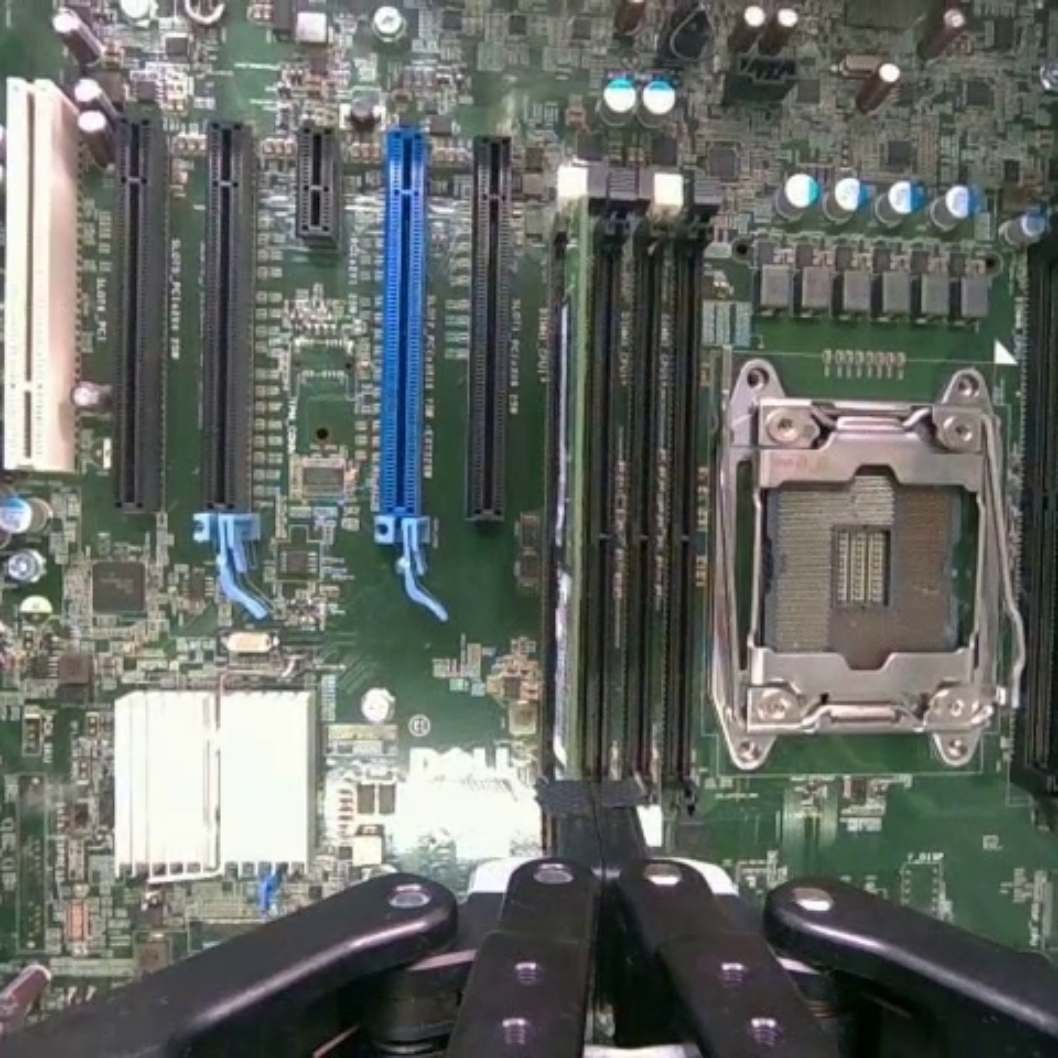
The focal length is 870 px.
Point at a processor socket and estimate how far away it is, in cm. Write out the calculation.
Pixel: (860, 594)
Edge pixels: (867, 402), (867, 732)
Apparent size = 732 - 402 = 330 px
Actual size ~ 8.4 cm
Depth = focal length * actual size / apparent size = 870 * 8.4 / 330 = 22.1 cm
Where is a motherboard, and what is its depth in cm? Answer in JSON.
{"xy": [470, 402], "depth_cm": 21.1}
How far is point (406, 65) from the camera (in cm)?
20.9
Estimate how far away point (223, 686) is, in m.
0.208
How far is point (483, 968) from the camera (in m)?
0.085
